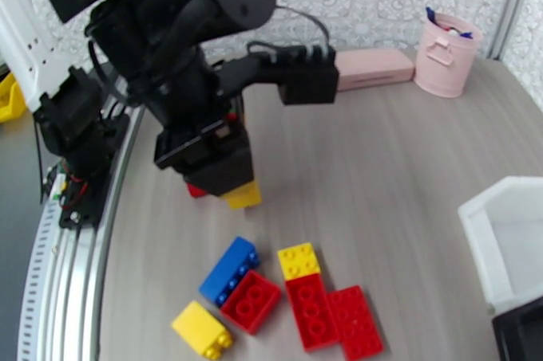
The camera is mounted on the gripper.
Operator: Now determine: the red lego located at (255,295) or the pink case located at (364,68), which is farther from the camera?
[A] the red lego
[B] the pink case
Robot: B
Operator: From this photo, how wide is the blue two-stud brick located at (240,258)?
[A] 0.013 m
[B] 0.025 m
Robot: B
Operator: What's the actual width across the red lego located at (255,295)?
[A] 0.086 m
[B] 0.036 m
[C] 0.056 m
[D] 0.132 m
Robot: B
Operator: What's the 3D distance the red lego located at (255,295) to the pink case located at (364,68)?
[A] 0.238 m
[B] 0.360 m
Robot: B
